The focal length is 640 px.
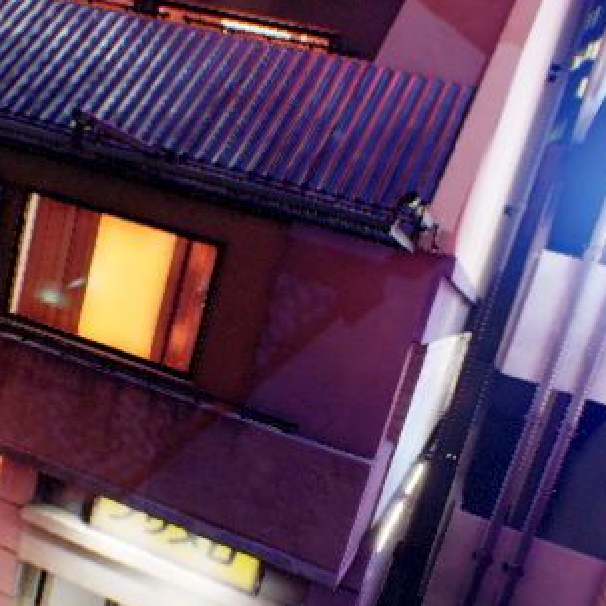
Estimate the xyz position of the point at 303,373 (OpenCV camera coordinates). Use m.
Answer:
(0.02, 0.67, 5.68)

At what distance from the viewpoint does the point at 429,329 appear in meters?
5.78

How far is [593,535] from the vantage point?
11572 millimetres

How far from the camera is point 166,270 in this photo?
817 centimetres

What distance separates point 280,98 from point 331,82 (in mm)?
530

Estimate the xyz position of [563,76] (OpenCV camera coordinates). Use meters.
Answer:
(4.68, -3.91, 12.14)

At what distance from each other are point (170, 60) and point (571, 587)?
32.3 ft

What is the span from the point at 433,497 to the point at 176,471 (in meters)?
13.3

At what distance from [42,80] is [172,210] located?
1.73 meters

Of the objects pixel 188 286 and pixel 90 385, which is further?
pixel 188 286

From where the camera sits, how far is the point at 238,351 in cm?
717

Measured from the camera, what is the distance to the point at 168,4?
971cm

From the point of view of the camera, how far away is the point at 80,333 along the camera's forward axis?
850 cm

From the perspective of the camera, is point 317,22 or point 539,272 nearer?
point 317,22

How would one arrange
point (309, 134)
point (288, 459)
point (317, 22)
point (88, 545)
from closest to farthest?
point (288, 459)
point (309, 134)
point (88, 545)
point (317, 22)

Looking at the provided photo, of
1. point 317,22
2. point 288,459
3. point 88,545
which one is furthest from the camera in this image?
point 317,22

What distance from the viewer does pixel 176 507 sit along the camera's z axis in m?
5.86

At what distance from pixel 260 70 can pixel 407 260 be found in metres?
2.57

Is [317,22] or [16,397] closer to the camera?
[16,397]

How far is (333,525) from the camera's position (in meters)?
5.41

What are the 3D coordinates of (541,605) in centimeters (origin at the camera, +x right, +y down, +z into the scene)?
(413, 525, 1024)

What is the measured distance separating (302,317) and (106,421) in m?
2.18

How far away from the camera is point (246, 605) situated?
648 cm
